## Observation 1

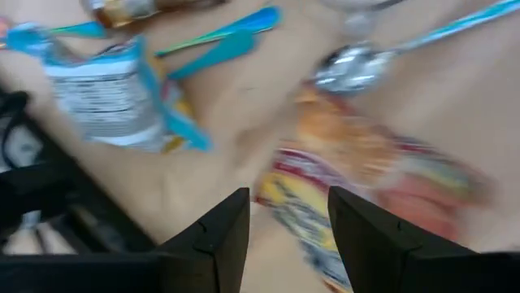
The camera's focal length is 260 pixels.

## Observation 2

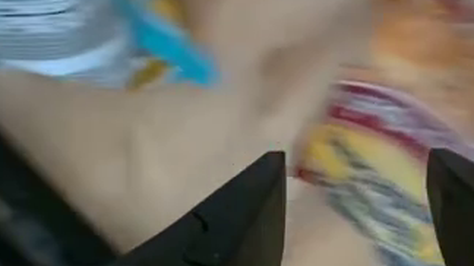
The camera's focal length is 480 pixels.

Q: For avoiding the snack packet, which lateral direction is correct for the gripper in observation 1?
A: Right.
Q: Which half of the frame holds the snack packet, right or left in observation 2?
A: Left.
